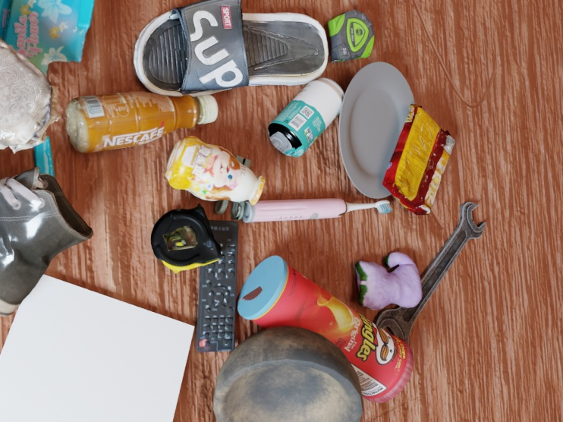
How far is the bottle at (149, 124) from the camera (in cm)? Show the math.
Edge pixels: (66, 127), (217, 106)
Real size ≈ 16.7 cm
Size in pixels = √((217 − 66)² + (127 − 106)²) = 152 px
Focal length ≈ 700 px
Distance = focal length × real size ÷ size in pixels = 700 × 16.7 ÷ 152 = 76.9 cm
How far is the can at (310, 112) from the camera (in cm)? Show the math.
Edge pixels: (337, 83), (277, 149)
Real size ≈ 11.1 cm
Size in pixels = √((337 − 277)² + (149 − 83)²) = 89 px
Distance = focal length × real size ÷ size in pixels = 700 × 11.1 ÷ 89 = 87.3 cm
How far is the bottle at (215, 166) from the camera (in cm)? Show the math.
Edge pixels: (169, 156), (262, 193)
Real size ≈ 11.2 cm
Size in pixels = √((262 − 169)² + (193 − 156)²) = 100 px
Distance = focal length × real size ÷ size in pixels = 700 × 11.2 ÷ 100 = 78.4 cm
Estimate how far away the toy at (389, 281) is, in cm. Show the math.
Edge pixels: (357, 280), (420, 280)
Real size ≈ 8.4 cm
Size in pixels = 420 − 357 = 63 px
Distance = focal length × real size ÷ size in pixels = 700 × 8.4 ÷ 63 = 93.3 cm
